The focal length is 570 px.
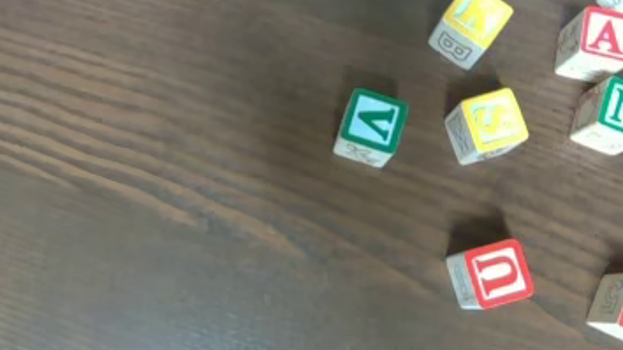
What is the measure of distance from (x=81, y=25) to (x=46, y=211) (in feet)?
0.37

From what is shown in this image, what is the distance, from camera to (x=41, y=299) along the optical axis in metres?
0.30

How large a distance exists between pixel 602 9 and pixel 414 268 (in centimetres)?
17.8

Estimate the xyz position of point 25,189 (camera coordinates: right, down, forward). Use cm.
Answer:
(-16.2, 0.8, 31.4)

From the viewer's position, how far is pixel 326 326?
311mm

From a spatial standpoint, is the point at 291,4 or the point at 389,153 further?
the point at 291,4

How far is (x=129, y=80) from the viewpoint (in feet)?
1.09

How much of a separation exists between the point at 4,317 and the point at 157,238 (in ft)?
0.31

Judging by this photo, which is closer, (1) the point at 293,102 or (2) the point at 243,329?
(2) the point at 243,329

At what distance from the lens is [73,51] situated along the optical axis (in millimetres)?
334

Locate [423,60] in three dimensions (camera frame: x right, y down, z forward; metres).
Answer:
(0.065, -0.067, 0.350)

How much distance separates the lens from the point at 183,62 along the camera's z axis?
338 millimetres

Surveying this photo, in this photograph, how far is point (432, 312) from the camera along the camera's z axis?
1.041 feet

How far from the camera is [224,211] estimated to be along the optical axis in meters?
0.32

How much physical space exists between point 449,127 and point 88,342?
23.4cm

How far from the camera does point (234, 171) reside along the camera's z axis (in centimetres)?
32.6

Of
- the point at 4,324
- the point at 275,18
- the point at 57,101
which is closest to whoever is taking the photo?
the point at 4,324

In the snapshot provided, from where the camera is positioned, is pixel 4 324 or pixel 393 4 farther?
pixel 393 4

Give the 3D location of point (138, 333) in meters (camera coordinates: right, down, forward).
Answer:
(-0.095, 0.086, 0.302)

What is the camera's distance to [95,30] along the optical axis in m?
0.34

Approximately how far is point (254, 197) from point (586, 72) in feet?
0.68

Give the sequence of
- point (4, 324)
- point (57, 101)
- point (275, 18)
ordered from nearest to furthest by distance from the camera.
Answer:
point (4, 324), point (57, 101), point (275, 18)

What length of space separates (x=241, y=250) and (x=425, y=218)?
10.5cm
